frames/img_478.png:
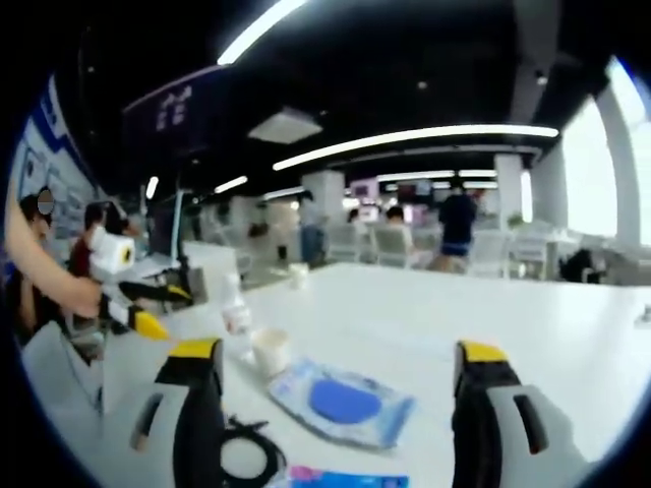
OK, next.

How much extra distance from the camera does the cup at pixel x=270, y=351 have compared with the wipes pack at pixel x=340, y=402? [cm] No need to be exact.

4 cm

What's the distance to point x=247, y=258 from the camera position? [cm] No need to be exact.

251 cm

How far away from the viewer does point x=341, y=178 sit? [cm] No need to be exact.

599 cm

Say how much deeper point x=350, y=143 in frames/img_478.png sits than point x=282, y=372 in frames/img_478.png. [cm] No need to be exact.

374 cm

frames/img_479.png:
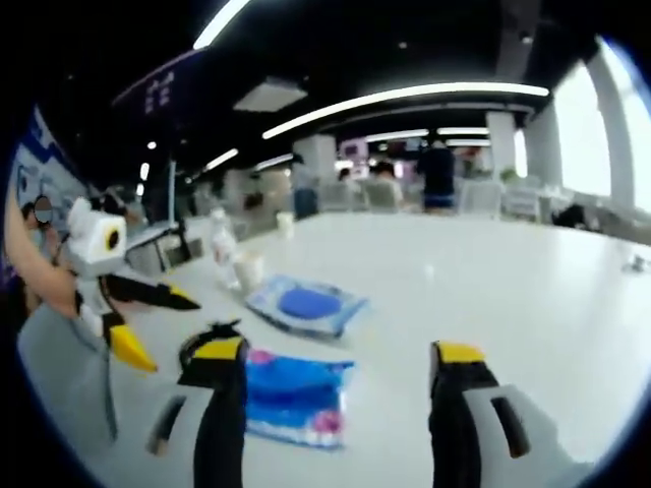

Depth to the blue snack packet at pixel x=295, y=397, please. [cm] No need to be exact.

17 cm

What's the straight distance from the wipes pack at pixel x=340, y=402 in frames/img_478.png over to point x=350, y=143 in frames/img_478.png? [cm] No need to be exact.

447 cm

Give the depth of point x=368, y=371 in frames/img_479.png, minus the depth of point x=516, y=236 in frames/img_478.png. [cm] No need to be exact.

-195 cm

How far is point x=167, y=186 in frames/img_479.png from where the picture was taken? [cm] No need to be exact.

62 cm

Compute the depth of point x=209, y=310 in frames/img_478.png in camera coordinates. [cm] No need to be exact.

59 cm

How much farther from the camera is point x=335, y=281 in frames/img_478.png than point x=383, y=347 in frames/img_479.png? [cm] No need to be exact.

64 cm

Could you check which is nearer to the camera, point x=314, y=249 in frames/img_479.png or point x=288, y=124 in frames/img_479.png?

point x=314, y=249 in frames/img_479.png

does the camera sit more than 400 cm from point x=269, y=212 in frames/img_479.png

yes

